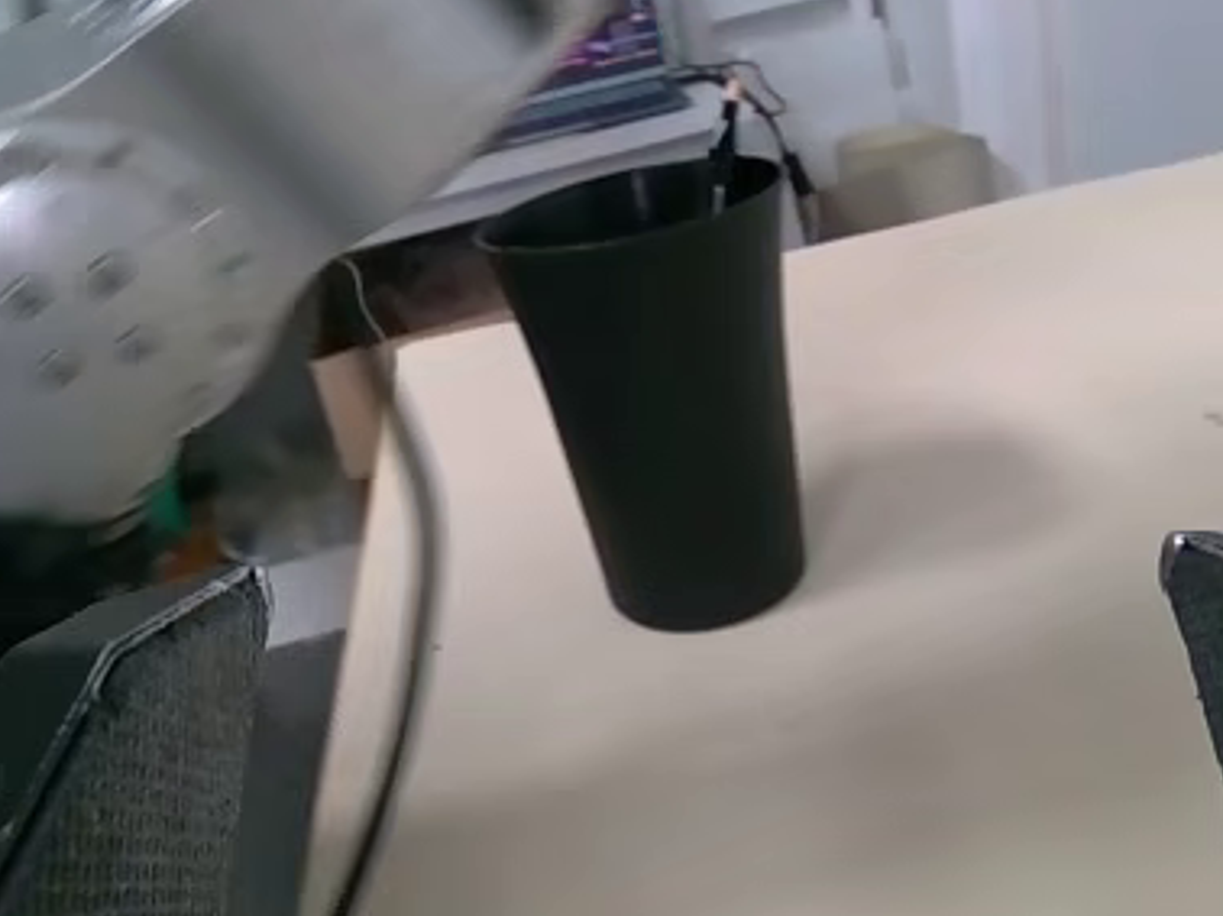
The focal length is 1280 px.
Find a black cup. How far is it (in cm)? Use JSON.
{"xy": [687, 500], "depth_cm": 33.7}
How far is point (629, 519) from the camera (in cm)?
34.3
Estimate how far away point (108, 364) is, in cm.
17.8
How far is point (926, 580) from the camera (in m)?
0.354
